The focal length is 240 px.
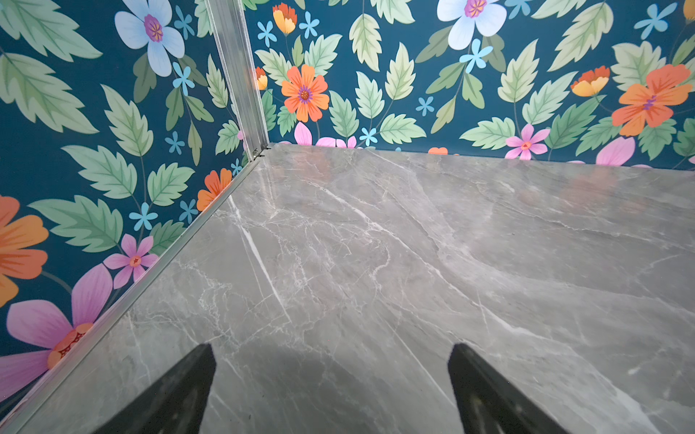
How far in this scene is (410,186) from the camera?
0.344 metres

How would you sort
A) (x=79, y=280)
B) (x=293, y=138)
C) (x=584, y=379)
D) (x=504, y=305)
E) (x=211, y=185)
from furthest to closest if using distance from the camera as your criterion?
(x=293, y=138), (x=211, y=185), (x=79, y=280), (x=504, y=305), (x=584, y=379)

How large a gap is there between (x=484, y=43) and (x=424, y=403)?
40.9cm

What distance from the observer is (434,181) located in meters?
0.348

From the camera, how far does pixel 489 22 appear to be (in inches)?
12.59

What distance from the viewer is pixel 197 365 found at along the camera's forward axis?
0.277ft

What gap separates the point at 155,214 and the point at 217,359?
0.724 ft

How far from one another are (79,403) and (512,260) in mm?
370

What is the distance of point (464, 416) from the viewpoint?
0.084 m

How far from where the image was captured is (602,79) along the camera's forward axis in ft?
1.058

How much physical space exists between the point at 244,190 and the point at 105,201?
154 millimetres

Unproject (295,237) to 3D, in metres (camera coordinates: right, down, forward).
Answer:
(-0.045, 0.020, 0.280)

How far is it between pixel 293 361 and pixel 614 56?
50.1 centimetres

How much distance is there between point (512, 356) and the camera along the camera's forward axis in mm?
176

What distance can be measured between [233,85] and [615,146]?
0.602 meters

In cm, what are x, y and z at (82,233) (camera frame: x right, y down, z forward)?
(-25.7, 1.3, 24.6)

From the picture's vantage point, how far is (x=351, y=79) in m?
0.400

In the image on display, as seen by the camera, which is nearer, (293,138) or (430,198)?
(430,198)

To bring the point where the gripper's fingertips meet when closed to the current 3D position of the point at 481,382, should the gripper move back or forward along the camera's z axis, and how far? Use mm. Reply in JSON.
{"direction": "back", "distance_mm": 20}

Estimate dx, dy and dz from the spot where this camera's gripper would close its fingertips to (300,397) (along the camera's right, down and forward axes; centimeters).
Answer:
(-2.2, 6.2, 7.0)

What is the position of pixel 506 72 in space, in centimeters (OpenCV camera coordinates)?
(24.5, -19.5, 34.4)

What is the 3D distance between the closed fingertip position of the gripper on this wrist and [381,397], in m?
0.097

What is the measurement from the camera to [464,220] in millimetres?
286

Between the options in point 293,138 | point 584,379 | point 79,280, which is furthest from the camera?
point 293,138

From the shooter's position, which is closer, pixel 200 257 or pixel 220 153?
pixel 200 257

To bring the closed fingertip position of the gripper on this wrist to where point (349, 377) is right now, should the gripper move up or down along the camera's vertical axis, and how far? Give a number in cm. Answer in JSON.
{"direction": "down", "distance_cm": 5.4}

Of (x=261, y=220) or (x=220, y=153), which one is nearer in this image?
(x=261, y=220)
